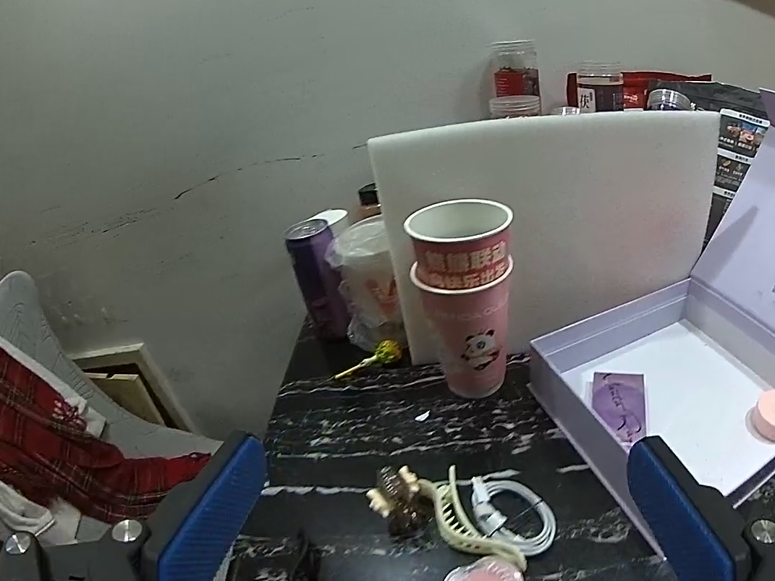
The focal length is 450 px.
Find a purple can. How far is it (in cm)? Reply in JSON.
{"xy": [318, 282], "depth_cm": 49.6}
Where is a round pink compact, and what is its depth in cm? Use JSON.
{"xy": [774, 414], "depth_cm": 31.2}
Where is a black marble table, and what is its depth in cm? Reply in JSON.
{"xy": [373, 434], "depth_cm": 41.0}
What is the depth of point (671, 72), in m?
0.531
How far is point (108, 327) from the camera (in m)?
0.745
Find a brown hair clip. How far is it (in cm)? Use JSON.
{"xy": [398, 495], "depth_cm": 31.1}
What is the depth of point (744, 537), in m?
0.062
